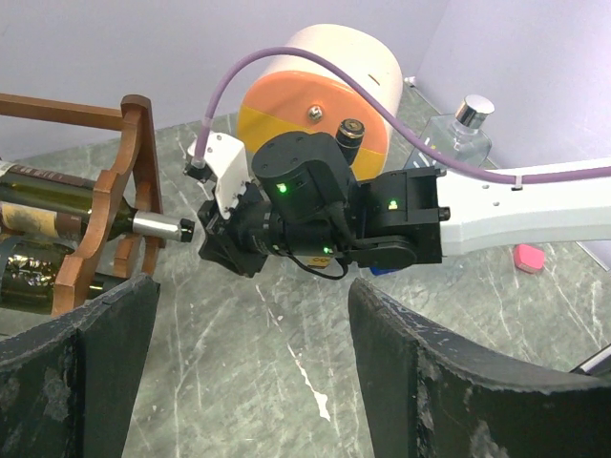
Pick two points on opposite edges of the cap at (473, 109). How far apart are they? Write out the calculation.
Actual size ≈ 3.7 cm
Edge pixels: (461, 123), (485, 97)
Size in the image = √((485 - 461)² + (123 - 97)²) = 35 px
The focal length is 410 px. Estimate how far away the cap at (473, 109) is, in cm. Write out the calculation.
Distance = focal length × actual size / size in the image = 410 × 3.7 / 35 = 43.3 cm
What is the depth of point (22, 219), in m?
0.45
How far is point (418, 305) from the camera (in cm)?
64.4
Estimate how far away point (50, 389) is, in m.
0.08
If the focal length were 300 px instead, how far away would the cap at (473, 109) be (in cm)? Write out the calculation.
Distance = focal length × actual size / size in the image = 300 × 3.7 / 35 = 31.7 cm
